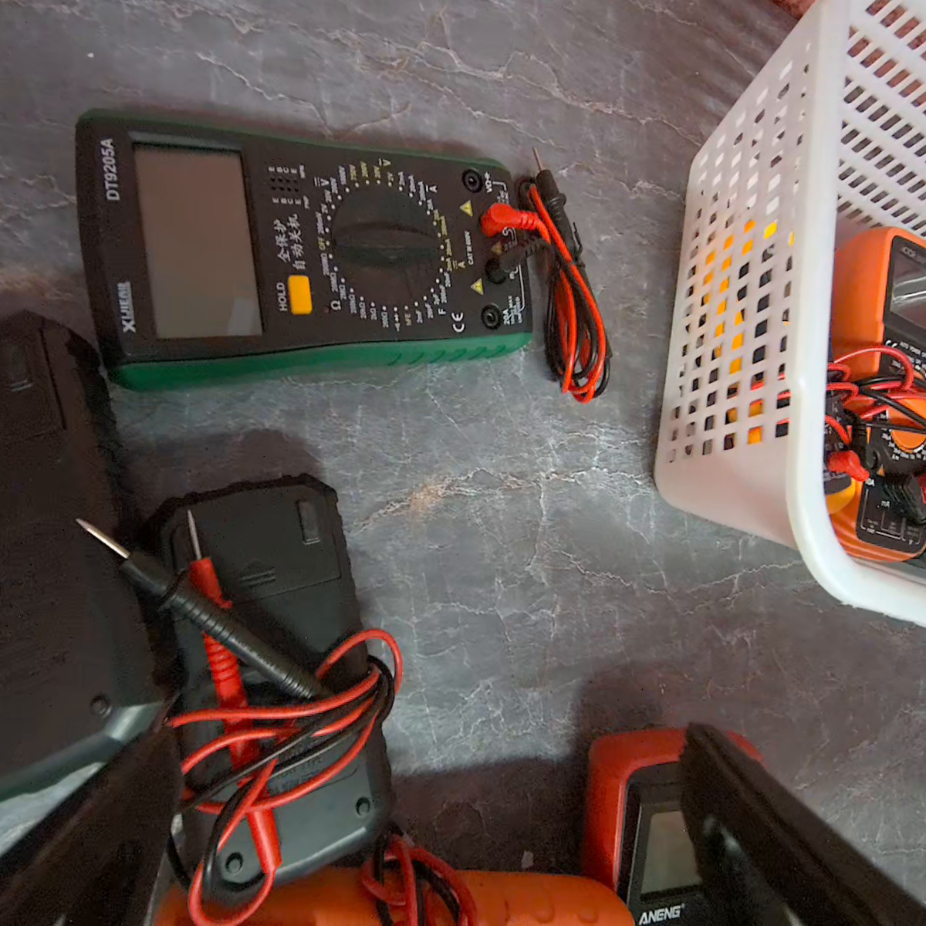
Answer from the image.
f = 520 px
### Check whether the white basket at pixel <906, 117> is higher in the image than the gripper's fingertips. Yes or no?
Yes.

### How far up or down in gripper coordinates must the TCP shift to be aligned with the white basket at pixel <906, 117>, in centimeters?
The up/down move of the end effector in its own frame that lines it up with the white basket at pixel <906, 117> is 11.4 centimetres up.

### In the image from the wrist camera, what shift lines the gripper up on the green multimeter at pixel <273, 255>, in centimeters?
In the wrist camera view, aligning the jaws with the green multimeter at pixel <273, 255> takes a move of 5.5 centimetres to the left and 6.5 centimetres up.

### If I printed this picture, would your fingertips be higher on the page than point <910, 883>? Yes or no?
Yes.

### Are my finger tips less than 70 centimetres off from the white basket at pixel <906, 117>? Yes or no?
Yes

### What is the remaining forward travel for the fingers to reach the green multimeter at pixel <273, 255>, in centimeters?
The along-axis distance from the fingertips to the green multimeter at pixel <273, 255> works out to 13.5 centimetres.

